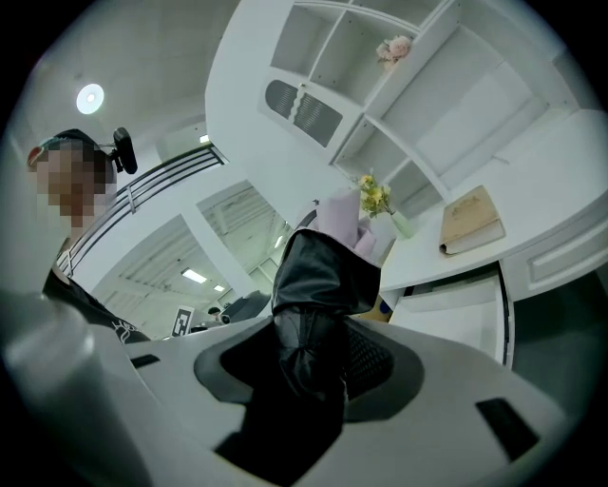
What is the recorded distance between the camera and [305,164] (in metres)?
1.151

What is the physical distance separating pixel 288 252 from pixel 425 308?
1.969ft

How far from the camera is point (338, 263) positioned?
3.97 inches

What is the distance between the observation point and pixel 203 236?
1.427 metres

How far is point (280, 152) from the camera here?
49.14 inches

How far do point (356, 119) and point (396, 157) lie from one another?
1.157 feet

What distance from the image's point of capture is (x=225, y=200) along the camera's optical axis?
191.4 centimetres

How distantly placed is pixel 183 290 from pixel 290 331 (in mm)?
4443

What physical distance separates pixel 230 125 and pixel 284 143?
1084 millimetres

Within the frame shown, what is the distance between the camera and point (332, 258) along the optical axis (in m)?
0.102

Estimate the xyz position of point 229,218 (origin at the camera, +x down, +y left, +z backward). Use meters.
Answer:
(-0.502, 1.451, -2.604)

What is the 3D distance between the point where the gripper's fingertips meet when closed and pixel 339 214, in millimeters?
85

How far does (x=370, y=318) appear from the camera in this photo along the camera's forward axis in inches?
22.30

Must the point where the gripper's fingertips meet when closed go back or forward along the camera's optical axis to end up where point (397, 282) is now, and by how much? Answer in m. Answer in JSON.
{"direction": "forward", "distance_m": 0.297}

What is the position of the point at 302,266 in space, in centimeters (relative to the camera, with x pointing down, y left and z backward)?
(1.7, 0.0, -10.2)

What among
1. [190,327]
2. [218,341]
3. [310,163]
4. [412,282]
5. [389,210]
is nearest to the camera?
[218,341]

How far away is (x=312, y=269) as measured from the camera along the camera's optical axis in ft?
0.331

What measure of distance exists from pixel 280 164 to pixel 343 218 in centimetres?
149.5

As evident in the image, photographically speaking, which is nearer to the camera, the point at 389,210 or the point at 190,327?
the point at 190,327

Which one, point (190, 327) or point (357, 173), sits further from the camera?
point (357, 173)

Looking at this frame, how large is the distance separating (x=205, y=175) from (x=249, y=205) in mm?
1190

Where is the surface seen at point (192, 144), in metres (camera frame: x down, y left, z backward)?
(-3.035, 3.371, -3.156)

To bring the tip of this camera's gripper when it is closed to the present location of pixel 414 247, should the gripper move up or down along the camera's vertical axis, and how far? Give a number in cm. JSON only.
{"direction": "up", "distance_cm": 3.8}

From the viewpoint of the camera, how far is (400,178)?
684 mm

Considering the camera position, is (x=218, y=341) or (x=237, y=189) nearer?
(x=218, y=341)

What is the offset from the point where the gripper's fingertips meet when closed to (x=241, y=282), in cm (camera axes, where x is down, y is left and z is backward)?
(35.8, 63.6, -129.4)

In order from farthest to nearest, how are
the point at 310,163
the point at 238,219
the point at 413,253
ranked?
1. the point at 238,219
2. the point at 310,163
3. the point at 413,253
